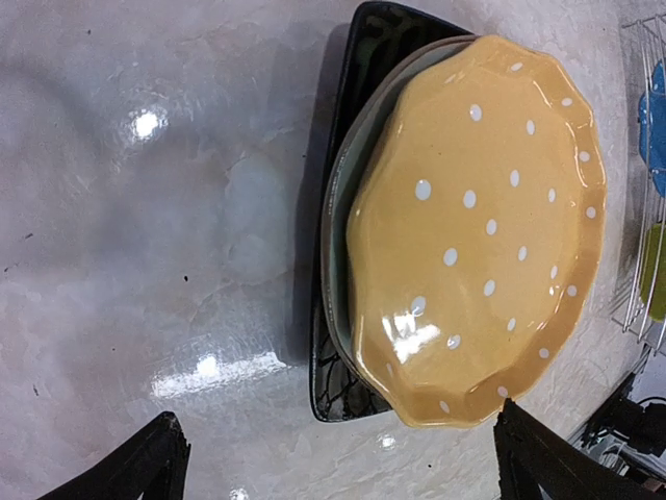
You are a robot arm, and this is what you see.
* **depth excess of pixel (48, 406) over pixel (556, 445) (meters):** 0.059
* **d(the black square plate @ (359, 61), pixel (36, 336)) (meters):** 0.174
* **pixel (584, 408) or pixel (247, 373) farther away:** pixel (584, 408)
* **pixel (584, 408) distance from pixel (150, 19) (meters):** 0.639
